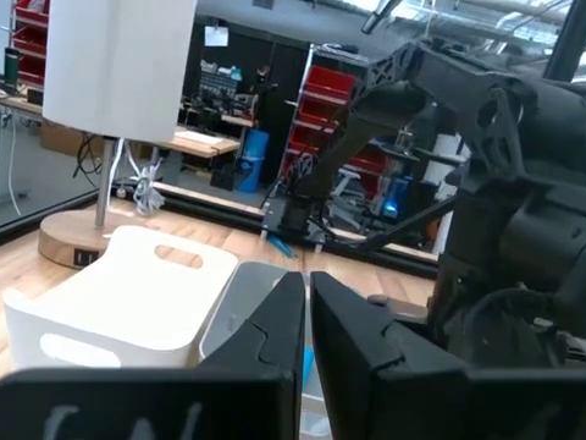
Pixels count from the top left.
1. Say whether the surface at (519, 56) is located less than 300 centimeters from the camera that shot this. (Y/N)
N.
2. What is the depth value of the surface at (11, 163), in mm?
Looks like 2771 millimeters.
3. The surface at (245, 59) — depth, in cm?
That's 344.7 centimeters.
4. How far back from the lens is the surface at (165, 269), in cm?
Roughly 42.3 centimeters from the viewpoint.
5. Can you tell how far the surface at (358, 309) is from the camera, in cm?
It's about 8.1 centimeters away.
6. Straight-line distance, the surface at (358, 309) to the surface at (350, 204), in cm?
Estimated: 346.7 centimeters.
